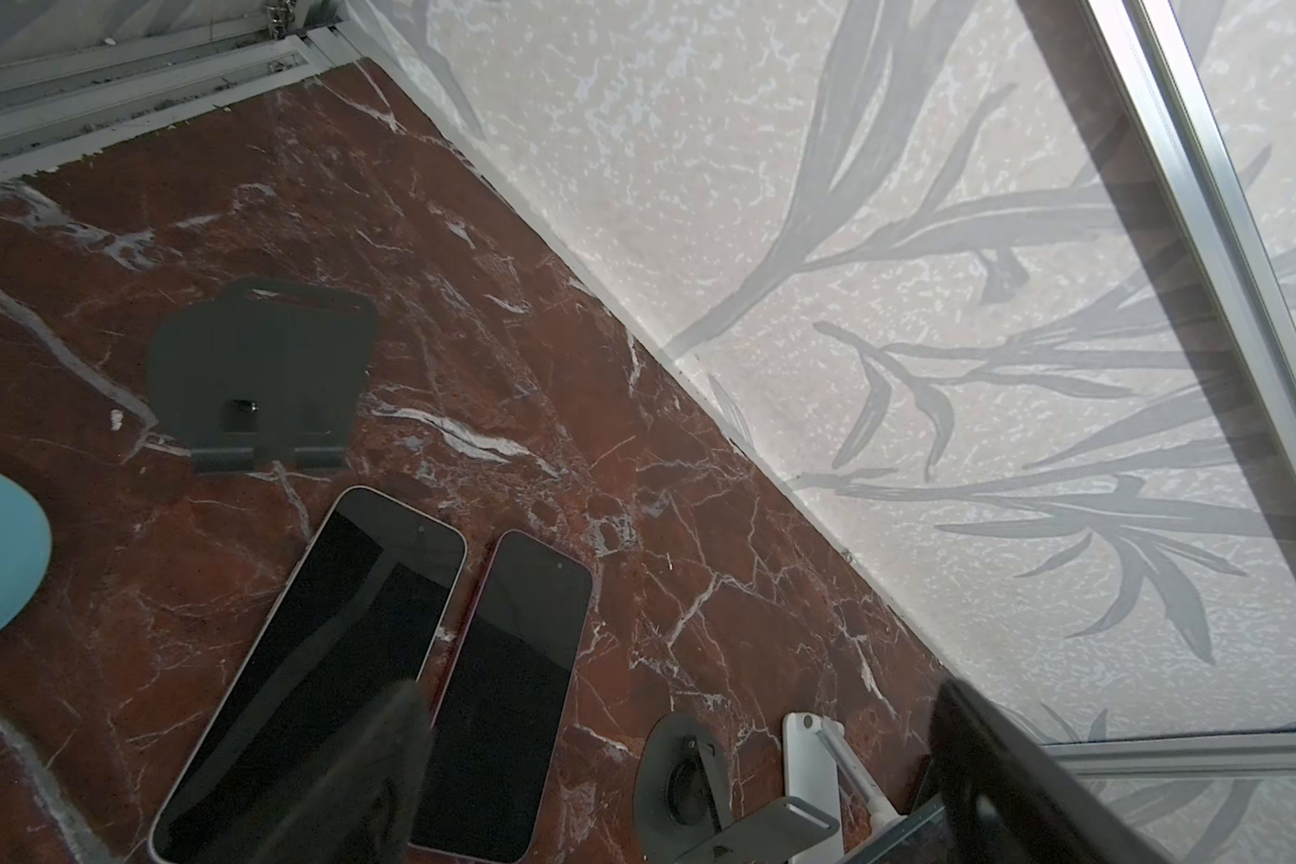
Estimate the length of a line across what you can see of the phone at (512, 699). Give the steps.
Real span ~ 6.8 cm
Edge pixels: (447, 684), (562, 711)
Span in the image = sqrt((562 - 447)**2 + (711 - 684)**2) = 118 px
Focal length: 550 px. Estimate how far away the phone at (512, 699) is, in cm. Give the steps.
Depth = focal length * real span / span in the image = 550 * 6.8 / 118 = 31.7 cm
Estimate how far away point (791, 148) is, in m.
0.42
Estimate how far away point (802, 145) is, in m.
0.42
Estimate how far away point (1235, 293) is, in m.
0.37
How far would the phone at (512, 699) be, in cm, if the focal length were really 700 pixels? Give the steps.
Depth = focal length * real span / span in the image = 700 * 6.8 / 118 = 40.3 cm
